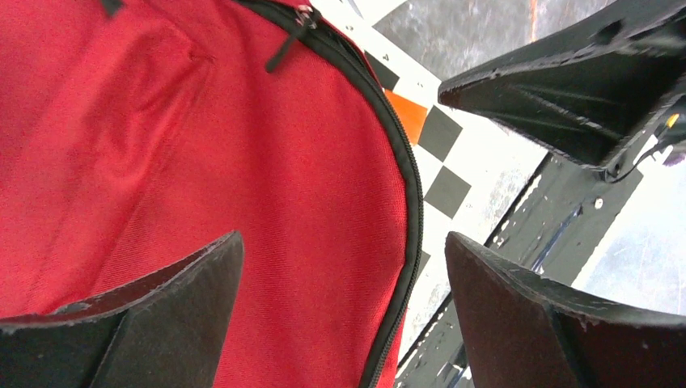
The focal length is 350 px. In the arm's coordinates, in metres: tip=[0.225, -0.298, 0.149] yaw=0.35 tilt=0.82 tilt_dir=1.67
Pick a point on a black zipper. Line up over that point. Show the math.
Black zipper: at (408, 185)
Where the gripper would land: (323, 221)
Gap right in the picture ≈ 0.038 m
Gap up in the picture ≈ 0.021 m
Picture right, in the arm's axes = (cos(yaw), sin(yaw)) = (cos(0.35), sin(0.35)) = (0.939, 0.343)
Picture up, in the arm's axes = (-sin(yaw), cos(yaw)) = (-0.343, 0.939)
Move = gap right * picture right + gap up * picture up = 0.038 * (0.939, 0.343) + 0.021 * (-0.343, 0.939) = (0.028, 0.033) m
Target = tip + move = (0.225, -0.298) + (0.028, 0.033) = (0.253, -0.265) m
Distance to move = sqrt(0.028^2 + 0.033^2) = 0.043 m
Already lined up (within 0.02 m)? 0.043 >= 0.02, so no
